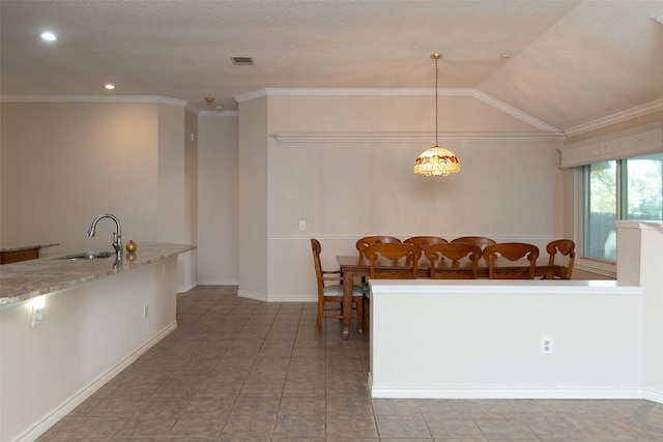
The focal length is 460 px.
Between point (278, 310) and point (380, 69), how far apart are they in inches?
119

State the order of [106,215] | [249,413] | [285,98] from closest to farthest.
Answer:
[249,413] → [106,215] → [285,98]

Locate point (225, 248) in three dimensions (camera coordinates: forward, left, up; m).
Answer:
(7.19, 1.66, -0.44)

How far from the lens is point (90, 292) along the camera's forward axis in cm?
301

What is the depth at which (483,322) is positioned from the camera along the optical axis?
2.87m

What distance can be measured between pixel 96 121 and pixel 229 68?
247cm

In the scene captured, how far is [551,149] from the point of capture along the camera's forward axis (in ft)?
19.5

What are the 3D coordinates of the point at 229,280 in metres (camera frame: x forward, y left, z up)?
(7.24, 1.61, -0.93)

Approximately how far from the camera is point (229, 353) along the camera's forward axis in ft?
12.5

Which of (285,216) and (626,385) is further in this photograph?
(285,216)

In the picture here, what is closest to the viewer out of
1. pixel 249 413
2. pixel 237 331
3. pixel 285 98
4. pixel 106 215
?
pixel 249 413

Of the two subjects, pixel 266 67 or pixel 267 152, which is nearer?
pixel 266 67

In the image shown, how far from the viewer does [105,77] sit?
17.6 ft

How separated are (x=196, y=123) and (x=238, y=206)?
159cm

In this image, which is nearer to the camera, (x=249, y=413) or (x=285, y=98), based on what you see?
(x=249, y=413)

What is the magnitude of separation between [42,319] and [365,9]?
3.04m

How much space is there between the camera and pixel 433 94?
5.94 meters

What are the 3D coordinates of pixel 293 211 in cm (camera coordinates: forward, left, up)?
(599, 49, 12)

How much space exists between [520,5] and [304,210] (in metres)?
3.43

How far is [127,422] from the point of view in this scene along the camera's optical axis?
2.55m

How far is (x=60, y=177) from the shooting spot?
6324 mm

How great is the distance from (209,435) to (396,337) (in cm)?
121

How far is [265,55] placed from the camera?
4629mm
